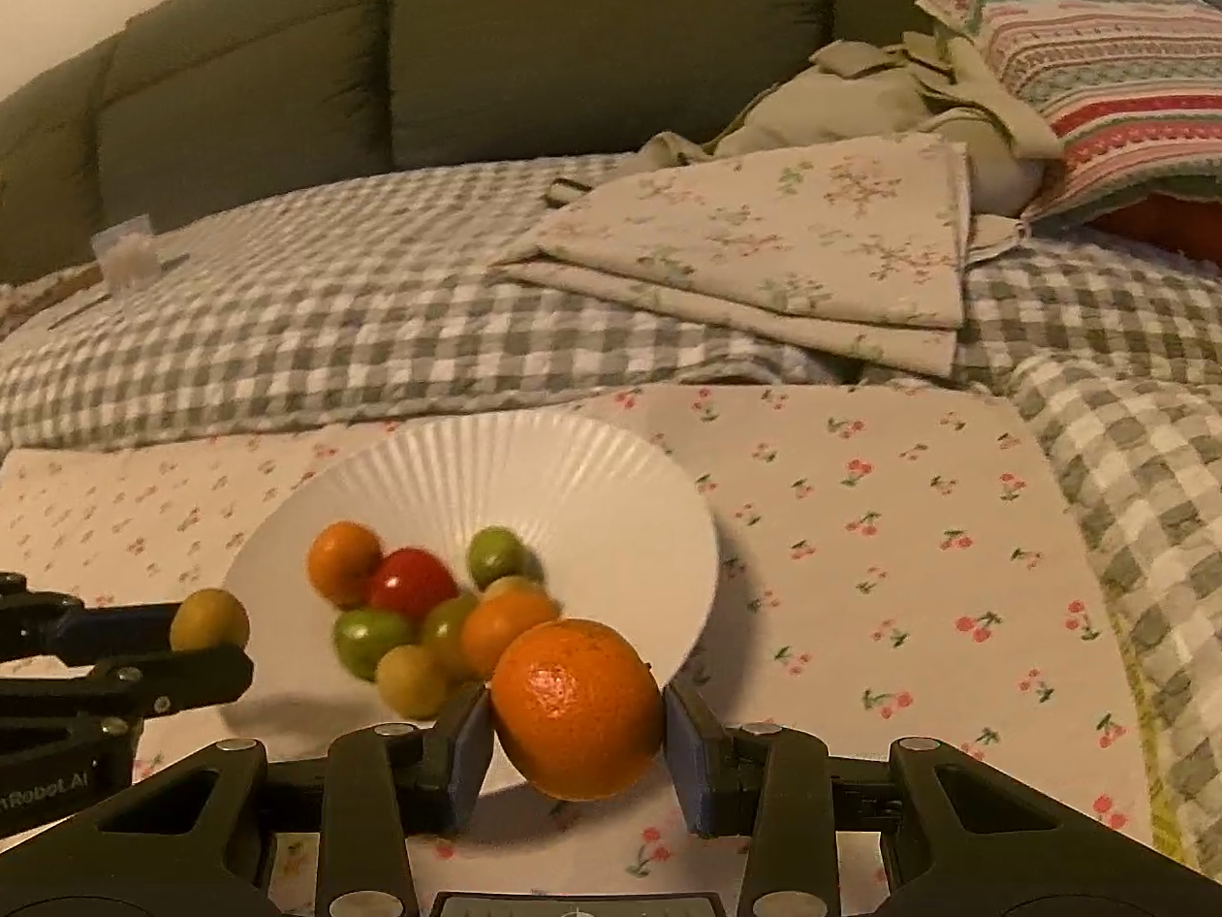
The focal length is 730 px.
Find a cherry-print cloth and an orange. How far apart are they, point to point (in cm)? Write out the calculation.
Cherry-print cloth: at (904, 573), depth ~ 27.7 cm
Orange: at (576, 700), depth ~ 12.0 cm
Offset across the image ~ 13.4 cm
Depth offset = 27.7 - 12.0 = 15.7 cm
Straight-line distance = sqrt(offset across the image**2 + depth offset**2) = sqrt(13.4**2 + 15.7**2) = 20.6 cm
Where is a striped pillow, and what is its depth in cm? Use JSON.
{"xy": [1103, 79], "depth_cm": 35.2}
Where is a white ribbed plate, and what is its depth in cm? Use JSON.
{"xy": [618, 529], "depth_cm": 30.9}
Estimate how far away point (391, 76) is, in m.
0.834
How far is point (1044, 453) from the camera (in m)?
0.294
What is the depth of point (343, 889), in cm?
6.0
